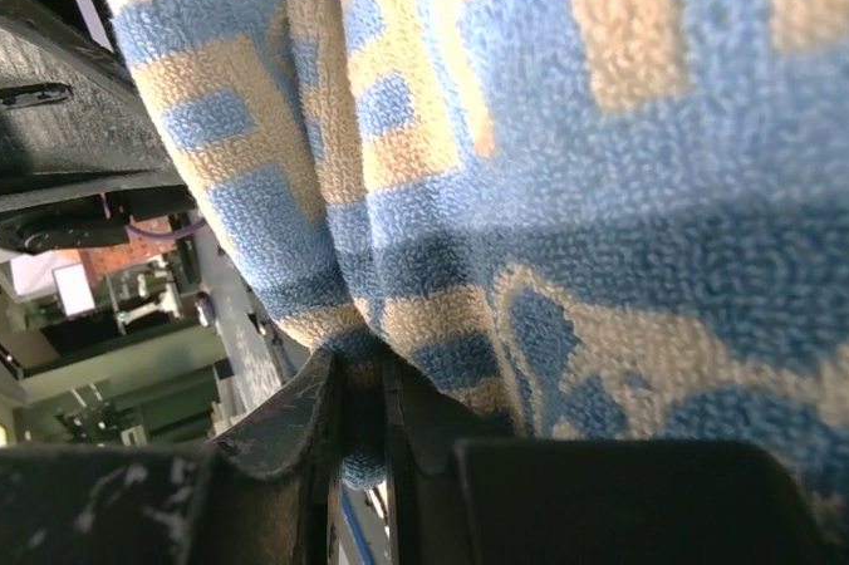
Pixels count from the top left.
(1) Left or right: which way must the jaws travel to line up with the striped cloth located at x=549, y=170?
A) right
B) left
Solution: A
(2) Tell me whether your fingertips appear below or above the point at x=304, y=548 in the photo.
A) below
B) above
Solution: B
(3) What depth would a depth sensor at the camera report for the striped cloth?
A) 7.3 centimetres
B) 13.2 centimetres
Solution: A
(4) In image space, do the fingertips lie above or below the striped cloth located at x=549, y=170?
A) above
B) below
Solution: B
